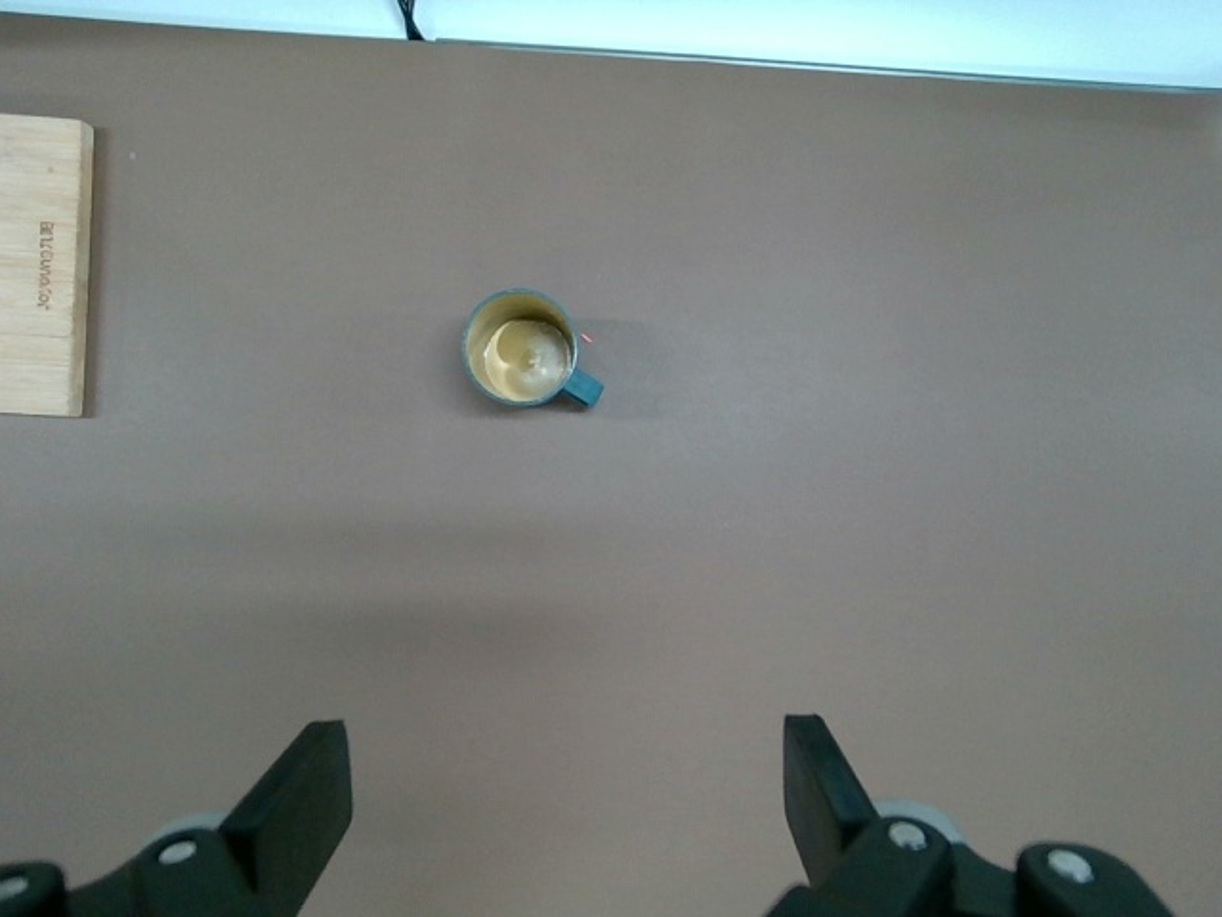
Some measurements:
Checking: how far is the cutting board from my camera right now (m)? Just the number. 0.590
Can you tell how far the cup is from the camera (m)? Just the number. 0.615
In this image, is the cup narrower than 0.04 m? No
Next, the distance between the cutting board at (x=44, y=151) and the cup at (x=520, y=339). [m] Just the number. 0.409
